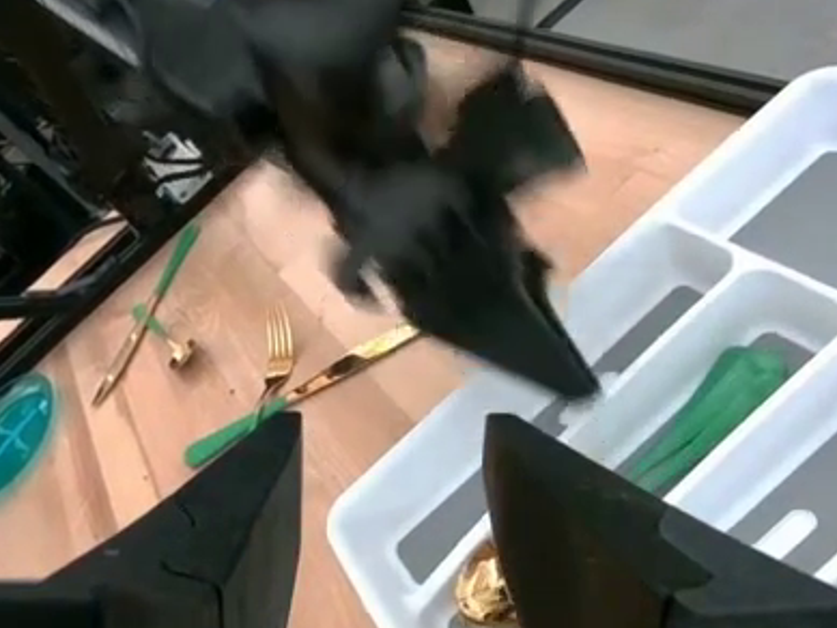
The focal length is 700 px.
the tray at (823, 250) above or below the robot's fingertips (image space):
above
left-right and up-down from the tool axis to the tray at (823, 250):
10.0 inches to the right and 1.6 inches down
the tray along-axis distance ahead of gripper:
10.4 inches
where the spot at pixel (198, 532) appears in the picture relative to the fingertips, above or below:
below
